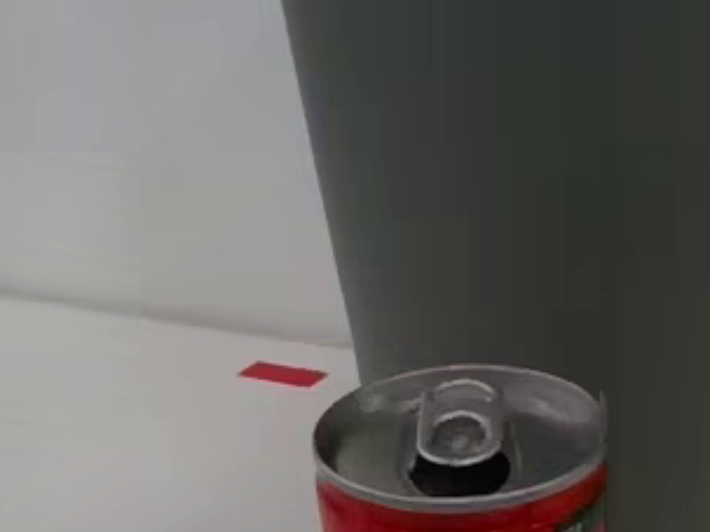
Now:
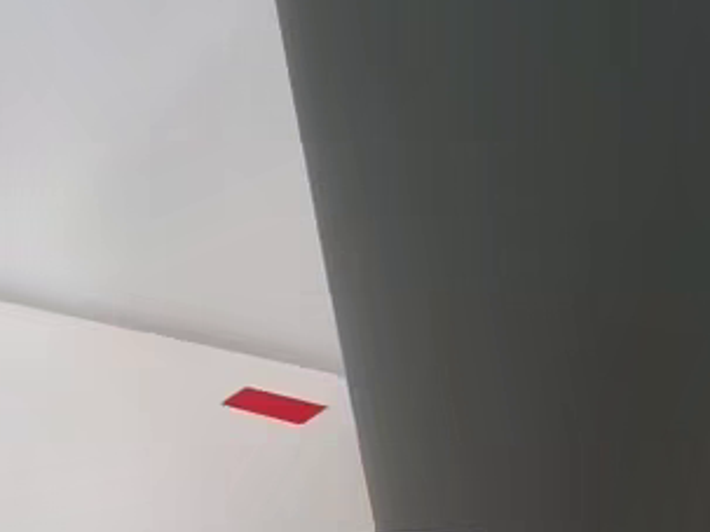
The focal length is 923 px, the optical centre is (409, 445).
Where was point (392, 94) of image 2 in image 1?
[377, 86]
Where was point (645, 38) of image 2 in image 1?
[541, 40]
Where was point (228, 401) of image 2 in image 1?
[243, 373]
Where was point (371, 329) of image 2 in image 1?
[367, 264]
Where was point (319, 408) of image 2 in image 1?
[322, 375]
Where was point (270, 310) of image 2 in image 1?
[274, 295]
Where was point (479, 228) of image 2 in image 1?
[441, 177]
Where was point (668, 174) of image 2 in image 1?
[564, 130]
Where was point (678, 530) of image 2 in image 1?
[594, 392]
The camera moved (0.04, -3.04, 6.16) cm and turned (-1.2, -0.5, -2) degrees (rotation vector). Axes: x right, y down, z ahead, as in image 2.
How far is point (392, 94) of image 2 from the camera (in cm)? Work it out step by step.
Match in image 1: (377, 86)
Lens distortion: small
Without the rotation = (377, 86) rotated by (1.2, 0.5, 2) degrees = (398, 63)
Parallax in y = 63 − 94 = -31 px
Pixels from centre = 63 − 445 = -382 px
Depth = (focal length × move down − pixels from centre × move ahead) ÷ parallax = (923 × (-3.04) − (-382) × 6.16) ÷ (-31) = (-2805.92 − (-2353.12)) ÷ (-31) = -452.8 ÷ (-31) = 14.6 cm
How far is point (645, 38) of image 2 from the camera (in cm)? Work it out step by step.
Match in image 1: (541, 40)
Lens distortion: small
Without the rotation = (541, 40) rotated by (1.2, 0.5, 2) degrees = (565, 21)
Parallax in x = 565 − 645 = -80 px
Pixels from centre = 565 − 409 = 156 px
Depth = (focal length × move right − pixels from centre × move ahead) ÷ parallax = (923 × 0.04 − 156 × 6.16) ÷ (-80) = (36.92 − 960.96) ÷ (-80) = -924.04 ÷ (-80) = 11.6 cm
